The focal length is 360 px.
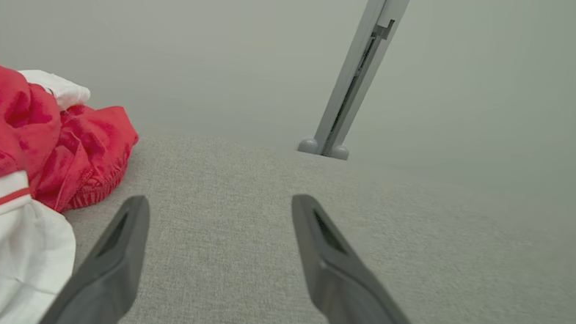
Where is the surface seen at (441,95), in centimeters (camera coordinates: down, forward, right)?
(-13.5, 79.6, 31.1)

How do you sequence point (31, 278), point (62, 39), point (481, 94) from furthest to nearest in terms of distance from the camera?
point (481, 94) > point (62, 39) > point (31, 278)

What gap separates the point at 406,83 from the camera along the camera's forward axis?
0.775 m

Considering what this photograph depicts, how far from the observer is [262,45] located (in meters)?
0.697

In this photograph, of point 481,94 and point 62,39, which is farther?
point 481,94

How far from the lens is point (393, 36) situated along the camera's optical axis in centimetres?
72.3

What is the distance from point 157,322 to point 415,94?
0.724 metres

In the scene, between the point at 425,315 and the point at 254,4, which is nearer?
the point at 425,315

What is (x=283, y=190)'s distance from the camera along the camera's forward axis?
1.134 ft

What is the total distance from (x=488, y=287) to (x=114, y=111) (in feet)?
1.128

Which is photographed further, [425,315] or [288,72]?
[288,72]

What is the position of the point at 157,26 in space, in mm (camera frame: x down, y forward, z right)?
(-257, 654, -243)

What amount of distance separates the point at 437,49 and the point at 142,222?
0.764 m

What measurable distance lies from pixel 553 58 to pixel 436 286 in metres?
0.698

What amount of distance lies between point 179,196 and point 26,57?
0.613m

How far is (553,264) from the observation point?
0.372 m

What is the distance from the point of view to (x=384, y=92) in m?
0.781

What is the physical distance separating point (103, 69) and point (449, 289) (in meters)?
0.692

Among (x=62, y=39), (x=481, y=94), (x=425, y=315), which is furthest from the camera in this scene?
(x=481, y=94)

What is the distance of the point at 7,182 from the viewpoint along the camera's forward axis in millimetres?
153

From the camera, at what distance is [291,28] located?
0.688 meters

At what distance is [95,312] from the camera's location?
6.5 cm

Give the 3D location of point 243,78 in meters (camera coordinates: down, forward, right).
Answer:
(-0.169, 0.725, -0.090)
